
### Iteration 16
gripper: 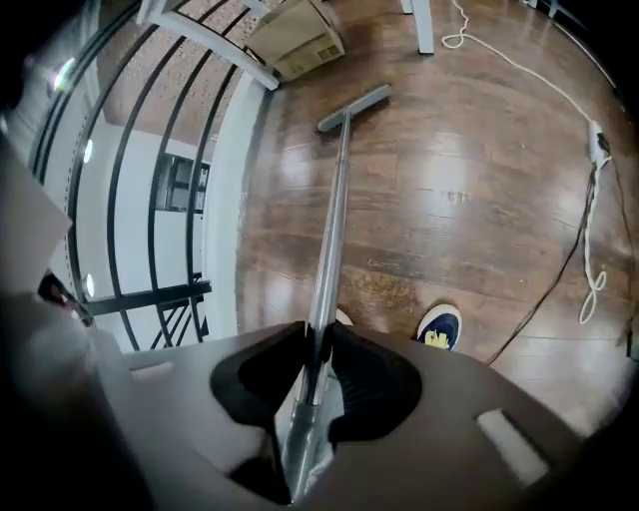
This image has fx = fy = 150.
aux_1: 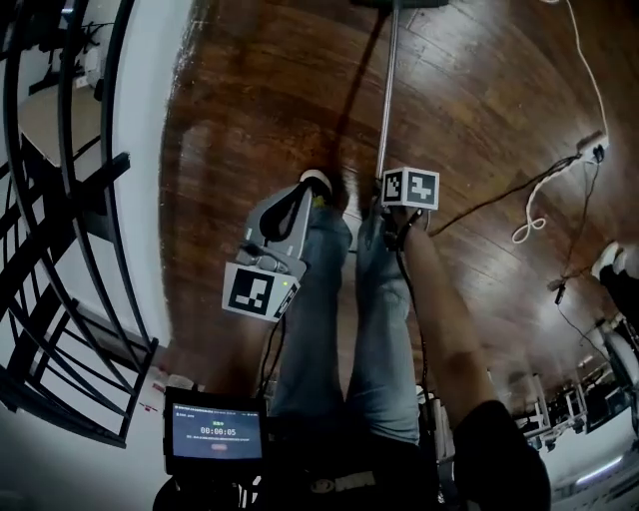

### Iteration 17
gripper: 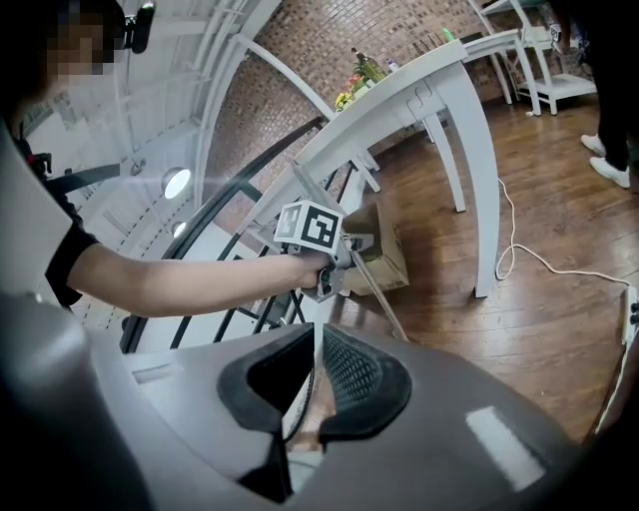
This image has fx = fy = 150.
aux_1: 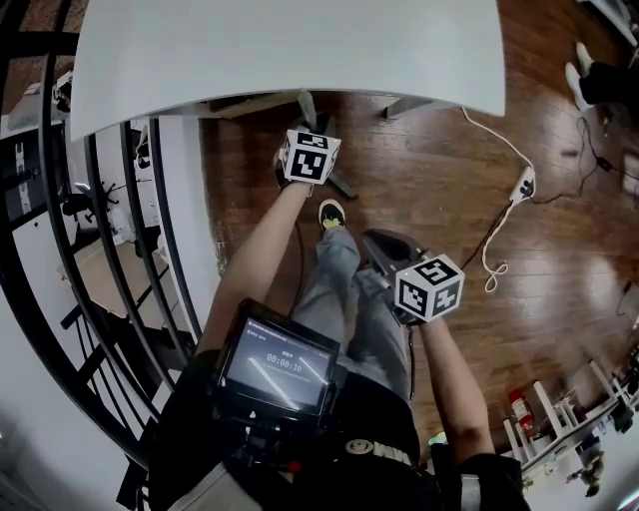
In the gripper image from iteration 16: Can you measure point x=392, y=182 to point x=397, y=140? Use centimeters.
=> 12.8 centimetres.
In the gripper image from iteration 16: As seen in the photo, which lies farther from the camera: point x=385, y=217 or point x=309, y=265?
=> Point x=309, y=265.
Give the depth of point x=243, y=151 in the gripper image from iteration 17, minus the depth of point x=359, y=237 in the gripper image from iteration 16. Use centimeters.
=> 185.2 centimetres.
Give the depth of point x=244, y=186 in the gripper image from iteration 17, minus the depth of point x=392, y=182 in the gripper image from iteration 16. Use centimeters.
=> 45.2 centimetres.
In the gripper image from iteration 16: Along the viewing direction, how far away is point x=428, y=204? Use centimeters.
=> 31.7 centimetres.
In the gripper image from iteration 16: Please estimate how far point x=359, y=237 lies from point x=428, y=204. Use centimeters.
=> 20.2 centimetres.
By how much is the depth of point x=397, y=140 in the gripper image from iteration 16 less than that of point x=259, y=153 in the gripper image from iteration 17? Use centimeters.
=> 190.5 centimetres.
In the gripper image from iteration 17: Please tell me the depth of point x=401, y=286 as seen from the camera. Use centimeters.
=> 71.4 centimetres.
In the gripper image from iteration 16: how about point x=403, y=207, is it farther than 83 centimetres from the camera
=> No.
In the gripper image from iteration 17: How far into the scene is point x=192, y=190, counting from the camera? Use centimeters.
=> 372.9 centimetres.
